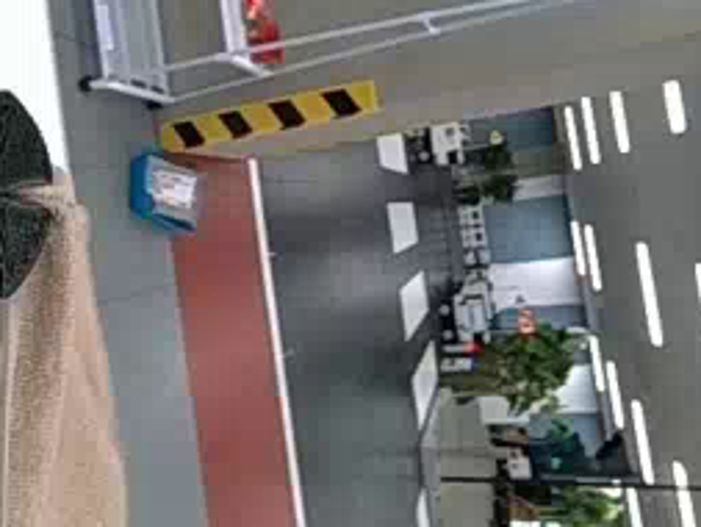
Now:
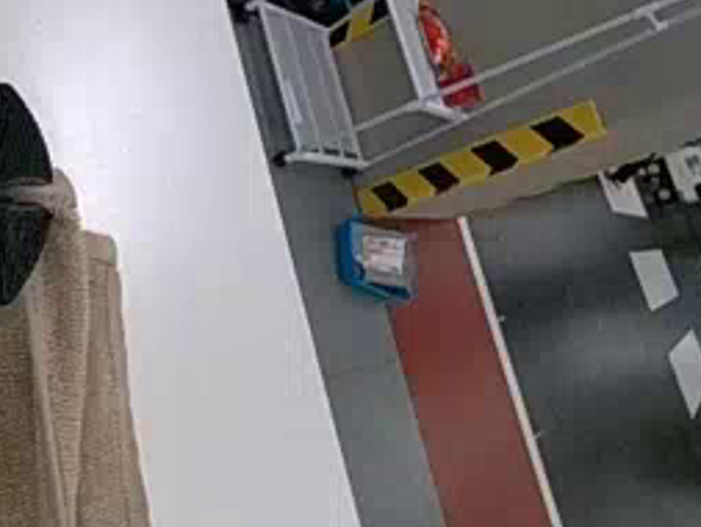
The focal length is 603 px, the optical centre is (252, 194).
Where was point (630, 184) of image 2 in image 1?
[400, 143]
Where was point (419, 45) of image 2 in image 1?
out of view
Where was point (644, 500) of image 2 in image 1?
[358, 405]
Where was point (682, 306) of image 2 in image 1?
[418, 250]
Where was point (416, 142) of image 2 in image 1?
[221, 88]
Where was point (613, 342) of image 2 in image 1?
[360, 278]
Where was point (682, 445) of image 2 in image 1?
[395, 360]
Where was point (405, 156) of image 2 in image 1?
[209, 99]
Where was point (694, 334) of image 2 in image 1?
[422, 273]
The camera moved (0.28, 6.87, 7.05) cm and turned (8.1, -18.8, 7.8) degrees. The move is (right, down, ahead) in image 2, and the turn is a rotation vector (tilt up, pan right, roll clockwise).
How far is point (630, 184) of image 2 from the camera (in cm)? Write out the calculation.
In image 1: (400, 143)
Lens distortion: small
Corrected for the turn = (400, 143) rotated by (-8.1, 18.8, -7.8) degrees = (632, 190)
Disparity in y = 190 − 184 = 6 px, too small to triangulate
Depth by eye ≈ 692.1 cm
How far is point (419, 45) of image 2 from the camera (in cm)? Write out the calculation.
In image 1: out of view, so can't triangulate
Depth by eye ≈ 172.9 cm
